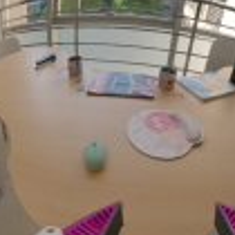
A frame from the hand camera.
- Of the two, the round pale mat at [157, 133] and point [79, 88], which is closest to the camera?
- the round pale mat at [157, 133]
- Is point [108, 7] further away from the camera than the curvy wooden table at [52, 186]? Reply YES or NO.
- YES
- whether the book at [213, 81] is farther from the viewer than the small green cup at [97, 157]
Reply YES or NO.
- YES
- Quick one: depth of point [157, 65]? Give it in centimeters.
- 215.8 centimeters
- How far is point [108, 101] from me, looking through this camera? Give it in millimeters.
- 750 millimeters
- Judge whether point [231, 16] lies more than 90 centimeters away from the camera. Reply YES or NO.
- YES
